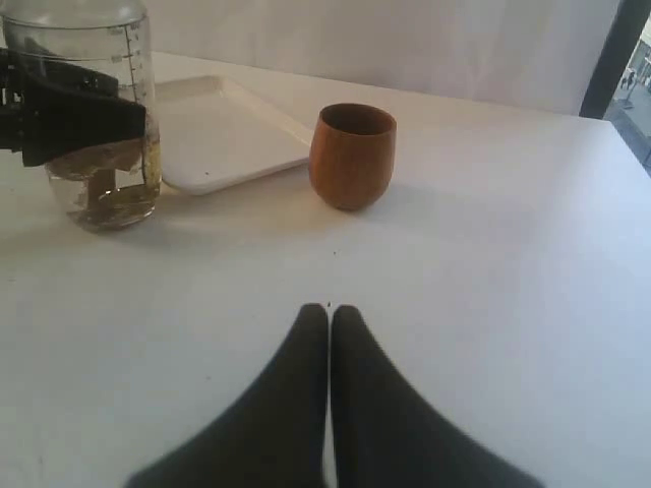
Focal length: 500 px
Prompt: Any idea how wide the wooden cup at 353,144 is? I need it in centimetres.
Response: It measures about 7.1 cm.

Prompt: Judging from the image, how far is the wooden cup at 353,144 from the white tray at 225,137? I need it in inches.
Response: I get 7.5 in.

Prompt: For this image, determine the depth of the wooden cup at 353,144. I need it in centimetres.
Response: Estimated at 39.6 cm.

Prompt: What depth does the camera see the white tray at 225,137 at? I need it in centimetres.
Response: I'd estimate 53.4 cm.

